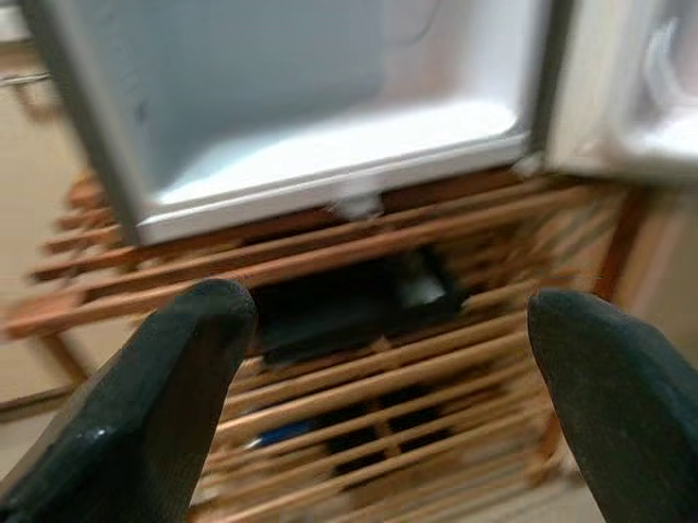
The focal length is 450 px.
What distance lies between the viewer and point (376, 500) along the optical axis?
81.6cm

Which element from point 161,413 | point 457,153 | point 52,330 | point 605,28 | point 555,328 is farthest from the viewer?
point 457,153

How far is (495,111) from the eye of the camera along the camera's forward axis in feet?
1.39

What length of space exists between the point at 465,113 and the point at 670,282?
0.935 feet

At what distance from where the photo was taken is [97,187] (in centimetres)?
34.7

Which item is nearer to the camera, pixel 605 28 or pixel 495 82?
pixel 605 28

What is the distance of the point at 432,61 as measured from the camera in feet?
1.69

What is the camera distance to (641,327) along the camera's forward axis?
7.1 cm

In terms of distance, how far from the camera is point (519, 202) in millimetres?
385

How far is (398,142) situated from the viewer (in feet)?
1.38

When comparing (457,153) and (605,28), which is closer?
(605,28)

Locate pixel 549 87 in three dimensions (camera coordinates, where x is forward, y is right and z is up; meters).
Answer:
(0.350, 0.152, 0.139)

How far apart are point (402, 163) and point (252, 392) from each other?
27.9 cm

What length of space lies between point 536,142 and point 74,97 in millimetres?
364

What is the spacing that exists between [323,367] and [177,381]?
0.46 meters

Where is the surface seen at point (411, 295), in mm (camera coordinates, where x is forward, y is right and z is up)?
(522, 66, -37)

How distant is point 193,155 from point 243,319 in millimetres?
395

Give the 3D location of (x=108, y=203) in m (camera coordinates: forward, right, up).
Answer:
(0.350, -0.194, 0.048)

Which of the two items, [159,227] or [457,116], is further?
[457,116]

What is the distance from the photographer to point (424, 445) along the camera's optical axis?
2.055 ft

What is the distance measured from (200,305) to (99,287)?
12.84 inches

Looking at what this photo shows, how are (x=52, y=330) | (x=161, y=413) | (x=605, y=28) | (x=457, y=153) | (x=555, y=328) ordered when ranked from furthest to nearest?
(x=457, y=153) → (x=52, y=330) → (x=605, y=28) → (x=555, y=328) → (x=161, y=413)

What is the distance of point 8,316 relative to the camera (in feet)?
1.06
